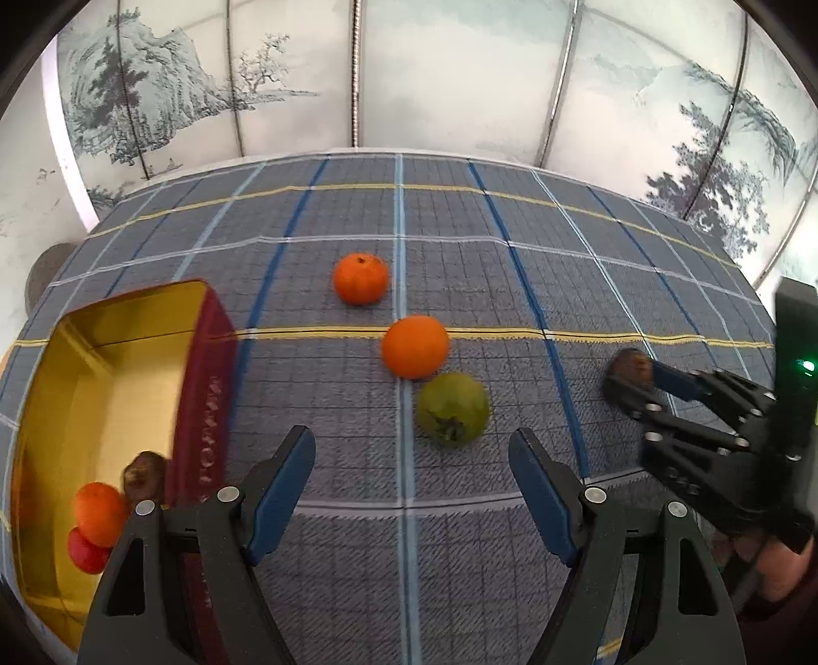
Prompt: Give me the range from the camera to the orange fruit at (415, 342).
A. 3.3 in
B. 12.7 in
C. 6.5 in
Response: C

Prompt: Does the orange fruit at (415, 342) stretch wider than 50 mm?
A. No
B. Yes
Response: A

